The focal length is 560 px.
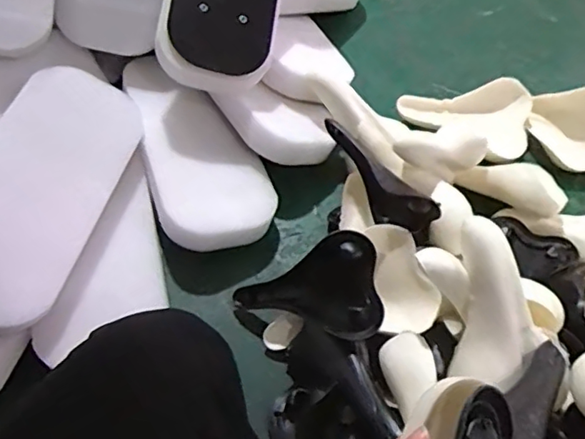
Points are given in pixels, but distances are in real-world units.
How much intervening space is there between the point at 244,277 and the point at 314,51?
46.3 cm

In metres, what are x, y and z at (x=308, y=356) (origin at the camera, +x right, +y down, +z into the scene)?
(0.023, 0.197, 0.804)

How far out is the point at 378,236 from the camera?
0.817 m

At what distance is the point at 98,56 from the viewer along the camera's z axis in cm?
102.7

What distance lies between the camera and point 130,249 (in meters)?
0.909

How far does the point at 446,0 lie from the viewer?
1345mm

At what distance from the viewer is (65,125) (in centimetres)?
86.3

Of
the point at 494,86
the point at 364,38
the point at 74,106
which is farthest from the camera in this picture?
the point at 364,38

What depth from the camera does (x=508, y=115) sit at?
3.634 ft

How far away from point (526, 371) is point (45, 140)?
0.734 m

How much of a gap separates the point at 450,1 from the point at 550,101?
1.302 feet

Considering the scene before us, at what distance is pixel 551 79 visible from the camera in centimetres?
124.2

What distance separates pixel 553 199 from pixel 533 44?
19.74 inches

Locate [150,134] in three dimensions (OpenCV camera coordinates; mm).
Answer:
(-244, -145, 950)

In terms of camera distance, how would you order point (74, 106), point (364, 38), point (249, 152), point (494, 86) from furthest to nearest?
1. point (364, 38)
2. point (494, 86)
3. point (249, 152)
4. point (74, 106)

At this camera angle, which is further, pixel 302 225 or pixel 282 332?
pixel 302 225

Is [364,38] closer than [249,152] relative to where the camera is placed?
No

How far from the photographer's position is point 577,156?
1.069 metres

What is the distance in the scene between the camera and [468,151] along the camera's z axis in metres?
0.968

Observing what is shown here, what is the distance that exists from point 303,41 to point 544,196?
0.518 m

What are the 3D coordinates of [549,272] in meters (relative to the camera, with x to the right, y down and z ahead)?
(0.389, 0.080, 0.860)

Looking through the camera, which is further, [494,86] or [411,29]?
[411,29]

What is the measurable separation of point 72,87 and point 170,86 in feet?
0.697
